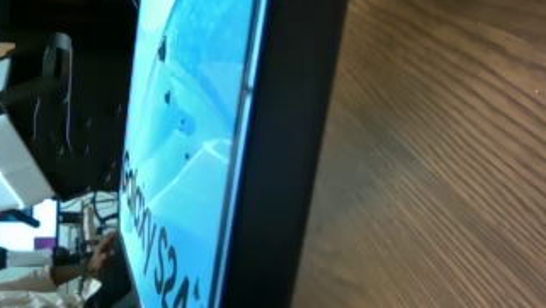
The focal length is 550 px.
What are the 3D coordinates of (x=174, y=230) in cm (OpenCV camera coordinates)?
(-1.4, 1.0, 7.5)

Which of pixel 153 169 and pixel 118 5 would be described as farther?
pixel 118 5

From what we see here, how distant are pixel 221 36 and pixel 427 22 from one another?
0.864 feet

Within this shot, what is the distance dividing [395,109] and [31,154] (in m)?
0.200

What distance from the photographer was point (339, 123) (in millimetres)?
385

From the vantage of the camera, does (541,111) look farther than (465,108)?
No

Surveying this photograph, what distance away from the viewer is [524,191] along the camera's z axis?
0.243 m

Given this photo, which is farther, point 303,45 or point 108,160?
point 108,160

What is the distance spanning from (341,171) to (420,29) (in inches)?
4.26

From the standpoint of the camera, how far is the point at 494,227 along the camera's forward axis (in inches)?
10.06

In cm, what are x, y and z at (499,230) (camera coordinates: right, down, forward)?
(9.4, 3.3, 25.4)

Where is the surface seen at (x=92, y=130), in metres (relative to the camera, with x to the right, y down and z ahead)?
(-0.075, -0.010, 0.222)

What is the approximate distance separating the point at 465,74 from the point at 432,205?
0.065m

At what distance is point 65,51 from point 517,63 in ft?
0.612

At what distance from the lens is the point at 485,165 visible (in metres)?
0.263

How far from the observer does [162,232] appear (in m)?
0.081

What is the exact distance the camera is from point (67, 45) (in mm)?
204

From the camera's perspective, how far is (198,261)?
0.063 metres

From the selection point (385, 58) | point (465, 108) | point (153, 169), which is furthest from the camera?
point (385, 58)

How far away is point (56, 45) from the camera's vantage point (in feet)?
0.678

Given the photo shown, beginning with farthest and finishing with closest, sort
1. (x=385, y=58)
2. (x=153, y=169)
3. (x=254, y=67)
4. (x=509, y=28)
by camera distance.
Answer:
(x=385, y=58), (x=509, y=28), (x=153, y=169), (x=254, y=67)

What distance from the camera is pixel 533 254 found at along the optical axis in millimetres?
237

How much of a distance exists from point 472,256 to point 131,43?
7.00 inches
